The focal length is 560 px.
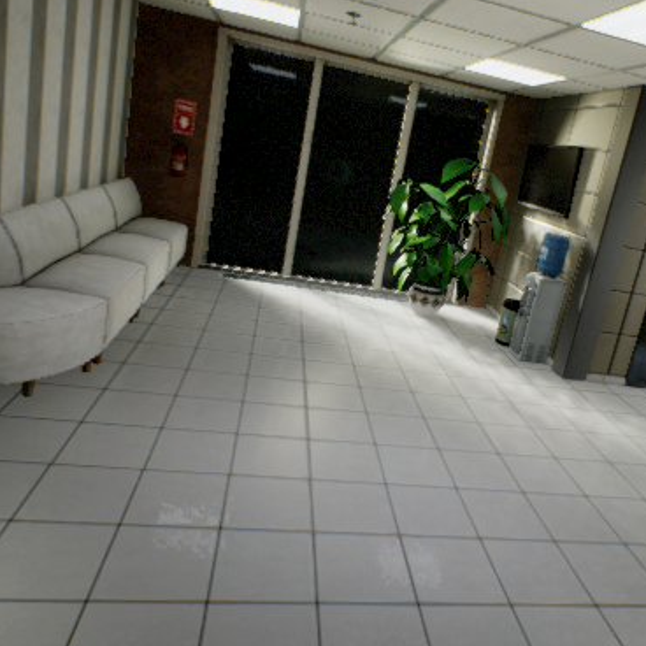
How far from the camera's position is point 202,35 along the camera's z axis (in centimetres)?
734

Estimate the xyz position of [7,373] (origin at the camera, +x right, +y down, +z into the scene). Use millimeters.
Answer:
(-2021, 303, 4080)

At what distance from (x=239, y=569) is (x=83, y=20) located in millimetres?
5225

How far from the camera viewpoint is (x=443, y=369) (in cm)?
594

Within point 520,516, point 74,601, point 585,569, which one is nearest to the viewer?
point 74,601

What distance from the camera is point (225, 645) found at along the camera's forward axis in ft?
8.40

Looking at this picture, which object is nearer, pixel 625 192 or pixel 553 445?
pixel 553 445

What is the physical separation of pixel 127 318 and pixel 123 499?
7.77 feet

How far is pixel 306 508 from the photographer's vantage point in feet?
11.4

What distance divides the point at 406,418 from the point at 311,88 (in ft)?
16.8

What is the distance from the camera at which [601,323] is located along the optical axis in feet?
19.7

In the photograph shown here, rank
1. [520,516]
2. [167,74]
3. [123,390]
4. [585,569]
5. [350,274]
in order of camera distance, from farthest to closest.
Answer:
[350,274] → [167,74] → [123,390] → [520,516] → [585,569]

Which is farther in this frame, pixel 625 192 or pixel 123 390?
pixel 625 192

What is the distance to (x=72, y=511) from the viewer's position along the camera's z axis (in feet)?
10.6

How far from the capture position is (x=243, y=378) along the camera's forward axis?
506 centimetres

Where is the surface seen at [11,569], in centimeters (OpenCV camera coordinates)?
(-136, 108, 284)

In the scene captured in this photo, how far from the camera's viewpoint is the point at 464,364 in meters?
6.19

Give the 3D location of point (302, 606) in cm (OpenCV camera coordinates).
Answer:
(-7, 132, 279)

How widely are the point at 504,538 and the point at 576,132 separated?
521 cm

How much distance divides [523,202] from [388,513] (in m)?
5.48

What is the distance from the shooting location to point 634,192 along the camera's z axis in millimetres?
5516

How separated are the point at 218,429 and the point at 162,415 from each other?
42 centimetres

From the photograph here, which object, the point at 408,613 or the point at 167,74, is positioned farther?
the point at 167,74
